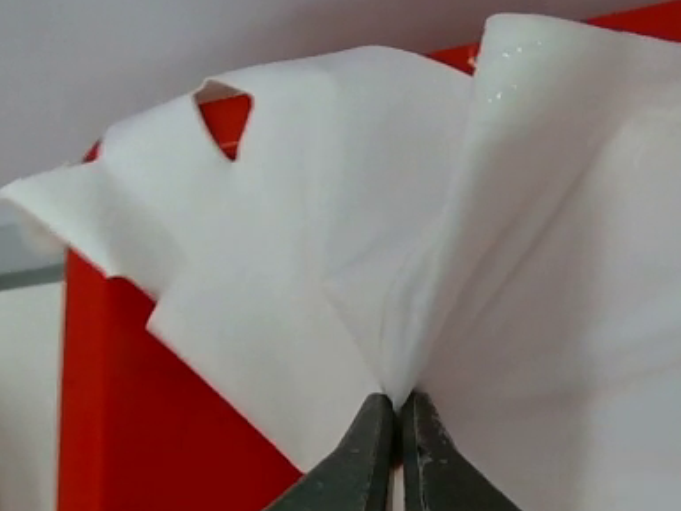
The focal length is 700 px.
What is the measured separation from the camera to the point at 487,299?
5.73 inches

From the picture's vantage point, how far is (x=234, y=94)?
0.532ft

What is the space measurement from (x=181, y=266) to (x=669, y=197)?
111mm

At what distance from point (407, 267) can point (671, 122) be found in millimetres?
60

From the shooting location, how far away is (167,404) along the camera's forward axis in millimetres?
173

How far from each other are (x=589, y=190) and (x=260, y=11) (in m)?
0.085

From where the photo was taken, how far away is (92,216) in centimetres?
16.8

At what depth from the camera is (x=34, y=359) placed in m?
0.266

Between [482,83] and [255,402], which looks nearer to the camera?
[482,83]

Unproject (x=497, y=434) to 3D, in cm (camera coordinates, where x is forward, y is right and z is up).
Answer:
(15.2, 3.6, -4.1)

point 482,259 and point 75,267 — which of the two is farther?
point 75,267

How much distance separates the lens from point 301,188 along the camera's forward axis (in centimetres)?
15.6

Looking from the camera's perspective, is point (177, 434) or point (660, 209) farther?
point (177, 434)

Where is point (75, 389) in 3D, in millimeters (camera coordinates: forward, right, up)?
(162, -60, -31)

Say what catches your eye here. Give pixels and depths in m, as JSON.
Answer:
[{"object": "bra", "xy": [648, 278], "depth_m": 0.143}]

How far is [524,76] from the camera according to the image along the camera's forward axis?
12.9cm

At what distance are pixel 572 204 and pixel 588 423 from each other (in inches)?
2.02

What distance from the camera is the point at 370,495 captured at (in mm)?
89
